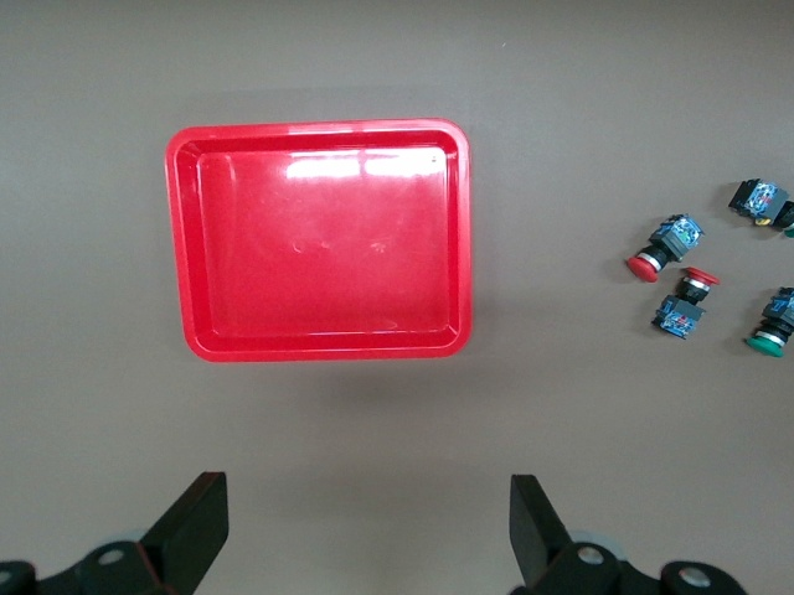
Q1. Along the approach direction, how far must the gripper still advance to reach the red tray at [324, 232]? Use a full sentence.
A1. Projected onto the approach axis, the distance from the fingertips to the red tray at [324, 232] comes to 0.405 metres.

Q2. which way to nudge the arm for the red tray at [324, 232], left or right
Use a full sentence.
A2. The side of the gripper that the red tray at [324, 232] is on is the left.

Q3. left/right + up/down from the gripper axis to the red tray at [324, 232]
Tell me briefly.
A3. You'd move 0.079 metres left and 0.109 metres up.

